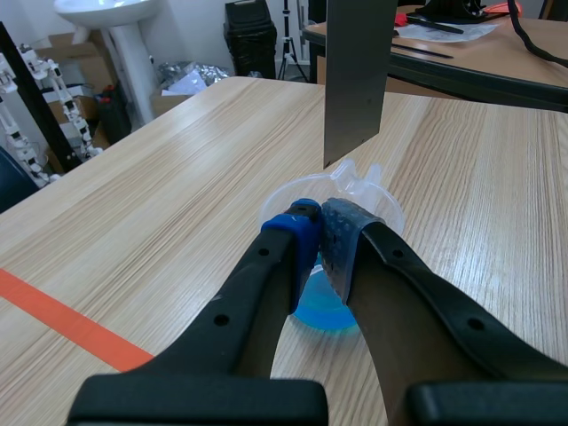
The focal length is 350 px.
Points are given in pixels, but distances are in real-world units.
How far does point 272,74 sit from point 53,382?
2347 mm

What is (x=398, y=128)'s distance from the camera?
1.619 feet

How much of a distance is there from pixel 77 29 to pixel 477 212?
249.0 cm

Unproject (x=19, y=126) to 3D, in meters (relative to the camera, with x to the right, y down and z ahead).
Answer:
(-1.276, -0.443, 1.644)

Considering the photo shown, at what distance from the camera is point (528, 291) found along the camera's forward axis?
0.275 metres

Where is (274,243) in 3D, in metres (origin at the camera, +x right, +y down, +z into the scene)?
(-0.004, 0.007, 0.099)

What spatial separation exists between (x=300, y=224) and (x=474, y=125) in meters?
0.473

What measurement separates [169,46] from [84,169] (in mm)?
2202

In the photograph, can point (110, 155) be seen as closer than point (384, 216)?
No

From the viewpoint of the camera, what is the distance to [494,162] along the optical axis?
0.413m

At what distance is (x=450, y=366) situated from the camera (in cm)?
6.6

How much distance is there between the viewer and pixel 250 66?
225.4 centimetres

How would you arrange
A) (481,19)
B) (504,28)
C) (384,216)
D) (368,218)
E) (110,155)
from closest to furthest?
(368,218)
(384,216)
(110,155)
(504,28)
(481,19)

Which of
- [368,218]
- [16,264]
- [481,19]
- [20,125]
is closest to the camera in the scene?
[368,218]

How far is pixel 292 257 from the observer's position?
0.104m

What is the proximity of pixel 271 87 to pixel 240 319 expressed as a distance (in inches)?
25.01

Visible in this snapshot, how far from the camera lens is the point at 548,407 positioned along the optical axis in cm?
4.5

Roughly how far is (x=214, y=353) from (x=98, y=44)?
2584 mm

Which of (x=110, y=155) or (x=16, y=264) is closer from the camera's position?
(x=16, y=264)

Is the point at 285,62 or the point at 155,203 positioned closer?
the point at 155,203

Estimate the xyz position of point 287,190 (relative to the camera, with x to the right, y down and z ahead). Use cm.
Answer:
(0.1, -2.1, 25.4)

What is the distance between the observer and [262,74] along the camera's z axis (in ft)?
7.566

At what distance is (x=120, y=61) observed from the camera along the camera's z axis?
2191 mm
